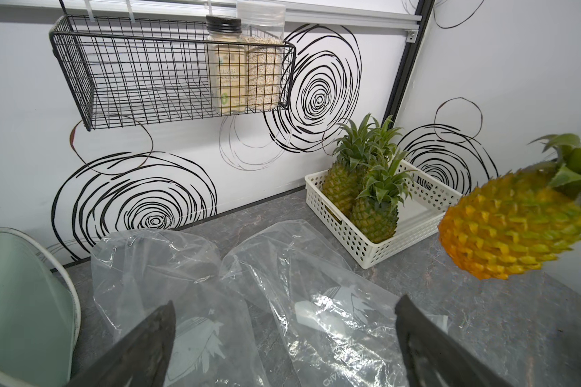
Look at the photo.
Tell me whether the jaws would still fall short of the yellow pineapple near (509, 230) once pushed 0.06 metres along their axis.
yep
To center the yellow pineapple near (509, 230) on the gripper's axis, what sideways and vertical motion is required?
23.9 centimetres right; 6.0 centimetres down
